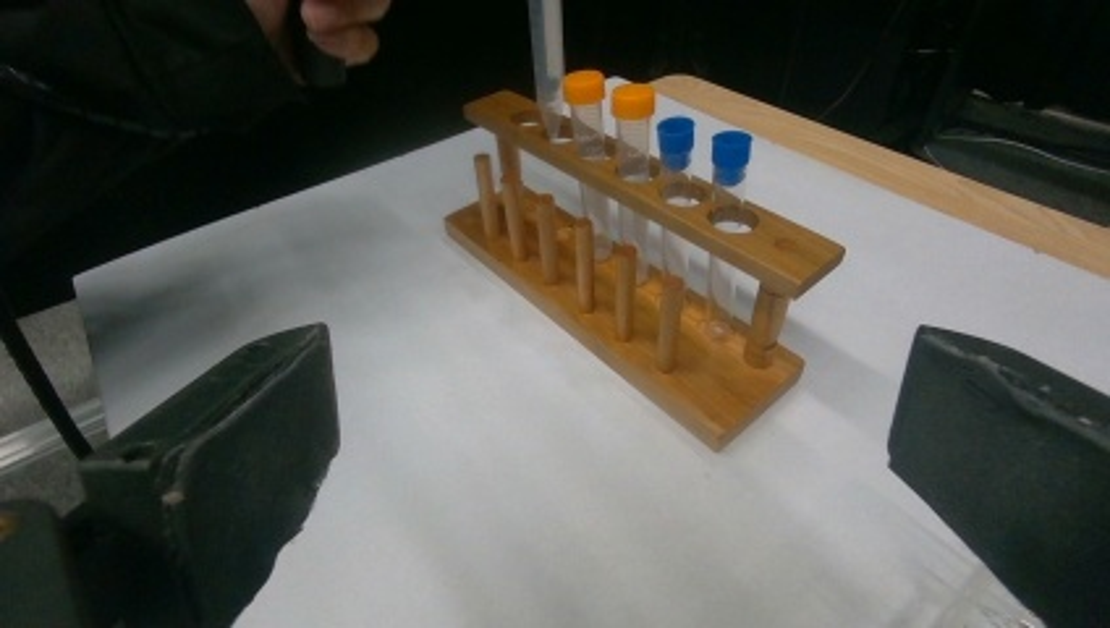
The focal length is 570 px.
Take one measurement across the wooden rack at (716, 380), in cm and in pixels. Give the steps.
True span ~ 21.2 cm
Edges: (474, 202), (803, 359)
Apparent span = sqrt((803 - 474)**2 + (359 - 202)**2) = 365 px
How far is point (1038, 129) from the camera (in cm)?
166.5
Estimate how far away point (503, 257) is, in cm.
35.8
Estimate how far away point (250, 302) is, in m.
0.36
